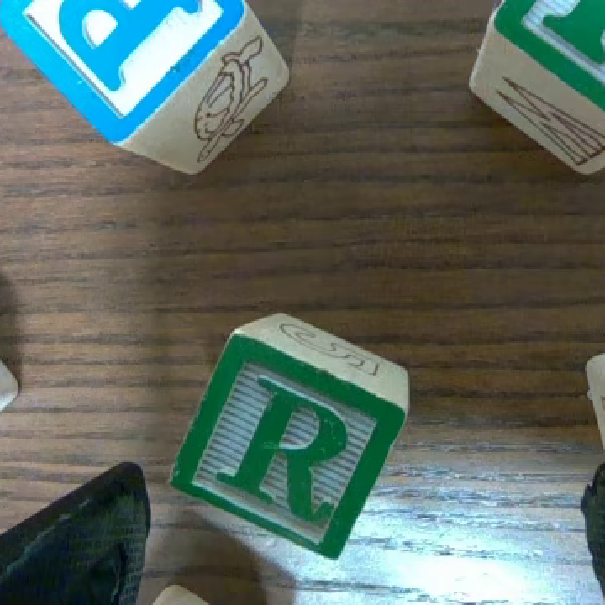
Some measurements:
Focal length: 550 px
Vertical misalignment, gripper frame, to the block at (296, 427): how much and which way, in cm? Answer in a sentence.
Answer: In the gripper frame, the vertical correction needed to align with the block at (296, 427) is 1.8 cm up.
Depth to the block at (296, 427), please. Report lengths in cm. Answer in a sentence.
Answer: The estimated depth of the block at (296, 427) from the camera is 8.3 cm.
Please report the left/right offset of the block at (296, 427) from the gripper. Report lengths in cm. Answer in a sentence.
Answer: Taken left-right from the claw, the block at (296, 427) is located 0.9 cm to the left.
